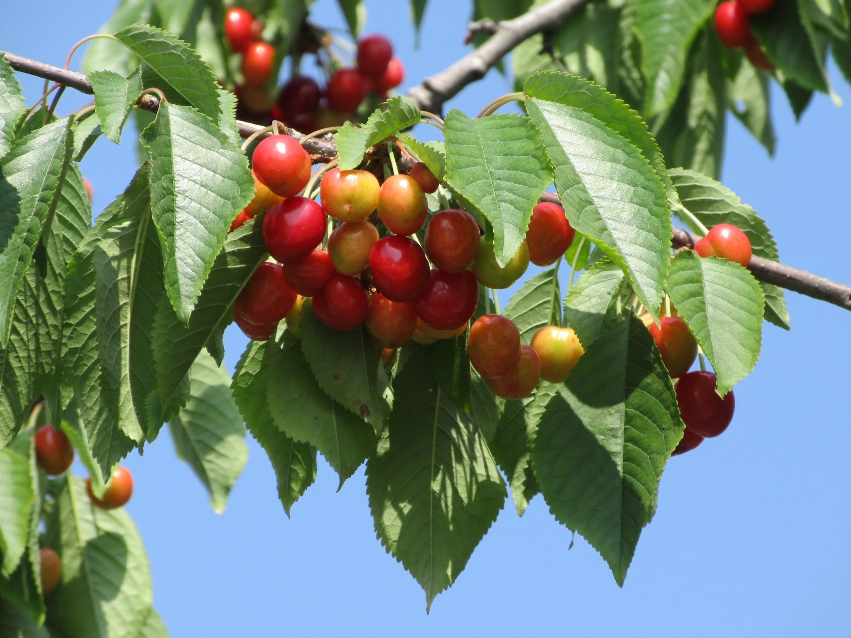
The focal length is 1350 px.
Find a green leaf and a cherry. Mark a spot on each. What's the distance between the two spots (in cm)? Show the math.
Green leaf: pixel (608, 442), depth ≈ 42.8 cm
Cherry: pixel (704, 404), depth ≈ 45.3 cm
Offset across the image ≈ 3.7 cm
Depth offset = 45.3 - 42.8 = 2.5 cm
Straight-line distance = √(offset across the image² + depth offset²) = √(3.7² + 2.5²) = 4.5 cm
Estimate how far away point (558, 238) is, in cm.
43.1
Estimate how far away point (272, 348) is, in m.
0.444
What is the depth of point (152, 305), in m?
0.422
